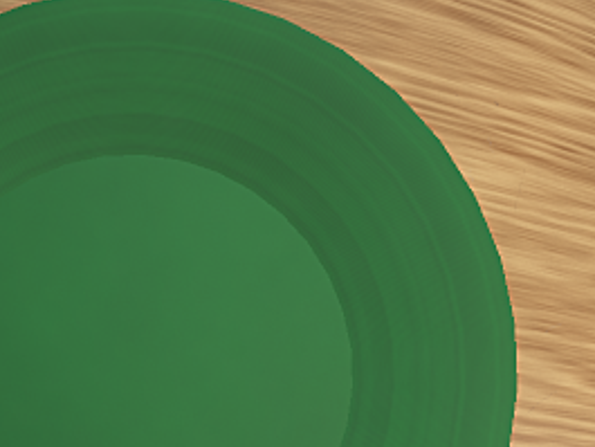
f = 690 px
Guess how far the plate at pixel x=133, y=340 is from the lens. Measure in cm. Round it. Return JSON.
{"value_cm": 22}
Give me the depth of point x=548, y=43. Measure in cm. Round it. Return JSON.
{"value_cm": 27}
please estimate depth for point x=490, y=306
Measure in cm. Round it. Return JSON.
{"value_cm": 23}
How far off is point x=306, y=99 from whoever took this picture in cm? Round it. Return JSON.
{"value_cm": 23}
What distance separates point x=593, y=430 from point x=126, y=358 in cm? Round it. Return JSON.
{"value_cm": 18}
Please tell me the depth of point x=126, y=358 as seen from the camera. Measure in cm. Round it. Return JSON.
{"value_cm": 22}
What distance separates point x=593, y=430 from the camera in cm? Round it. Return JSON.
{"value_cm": 25}
